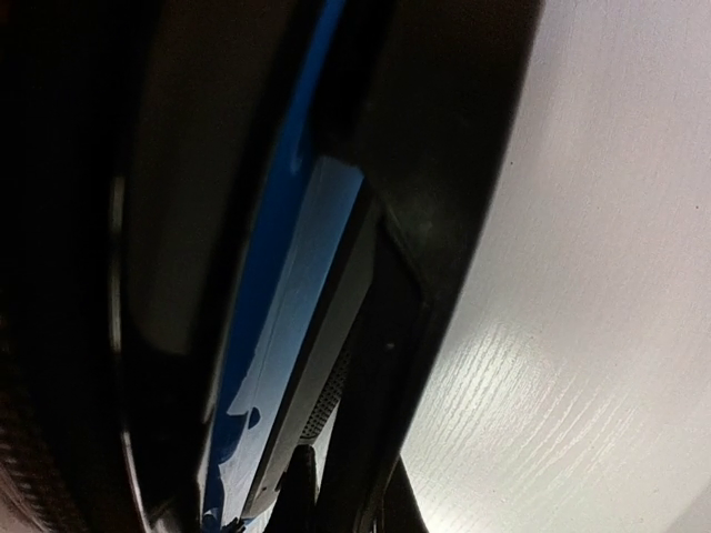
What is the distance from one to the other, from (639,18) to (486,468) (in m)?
0.17

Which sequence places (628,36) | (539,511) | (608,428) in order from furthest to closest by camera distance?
(539,511) → (608,428) → (628,36)

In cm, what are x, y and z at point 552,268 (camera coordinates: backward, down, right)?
(-10.9, 0.0, 6.5)

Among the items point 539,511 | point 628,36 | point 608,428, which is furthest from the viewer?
point 539,511

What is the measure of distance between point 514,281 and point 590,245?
28mm

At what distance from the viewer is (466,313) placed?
128 mm

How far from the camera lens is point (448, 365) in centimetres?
13.6

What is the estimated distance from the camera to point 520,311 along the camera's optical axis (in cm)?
11.8

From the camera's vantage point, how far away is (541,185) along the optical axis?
4.14 inches

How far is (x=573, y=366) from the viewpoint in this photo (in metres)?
0.11

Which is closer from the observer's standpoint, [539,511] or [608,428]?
[608,428]

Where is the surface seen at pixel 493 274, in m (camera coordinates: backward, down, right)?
(-0.120, 0.002, 0.048)

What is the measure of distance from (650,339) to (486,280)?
0.06m

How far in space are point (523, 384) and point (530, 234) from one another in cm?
5.4

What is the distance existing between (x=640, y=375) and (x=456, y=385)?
69 mm

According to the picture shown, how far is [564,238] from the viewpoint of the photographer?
0.344ft

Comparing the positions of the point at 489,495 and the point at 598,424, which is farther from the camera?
the point at 489,495

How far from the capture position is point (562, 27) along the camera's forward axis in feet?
0.29

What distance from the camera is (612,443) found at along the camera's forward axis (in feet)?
0.35

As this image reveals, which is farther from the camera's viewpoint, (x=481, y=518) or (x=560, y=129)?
(x=481, y=518)

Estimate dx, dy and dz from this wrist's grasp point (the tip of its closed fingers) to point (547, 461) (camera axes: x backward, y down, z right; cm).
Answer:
(-2.9, 2.4, 7.9)

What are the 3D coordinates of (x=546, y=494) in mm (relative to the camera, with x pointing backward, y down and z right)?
(-125, 95, 83)

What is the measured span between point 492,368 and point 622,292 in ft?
0.17

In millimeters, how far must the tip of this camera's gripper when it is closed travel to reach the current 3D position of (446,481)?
84

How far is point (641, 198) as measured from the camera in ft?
0.29

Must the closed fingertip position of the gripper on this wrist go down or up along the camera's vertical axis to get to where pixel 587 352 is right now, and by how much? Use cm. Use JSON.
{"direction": "up", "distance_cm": 2.4}
